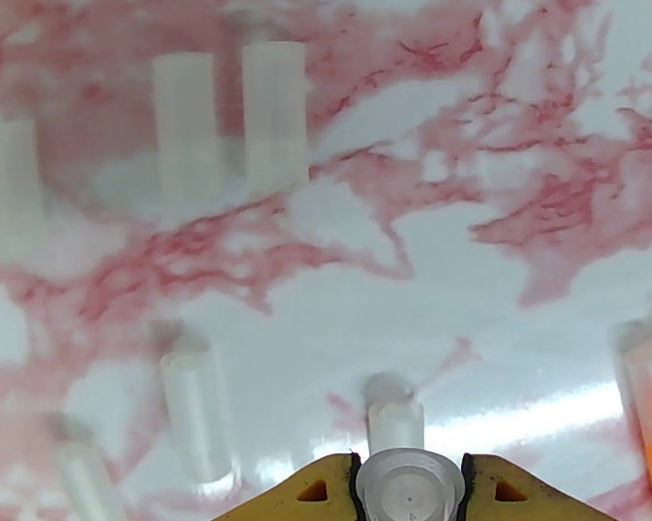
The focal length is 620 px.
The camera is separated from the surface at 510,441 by 182 millimeters.
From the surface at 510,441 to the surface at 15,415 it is 154 millimeters.
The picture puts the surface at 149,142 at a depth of 154 millimeters.
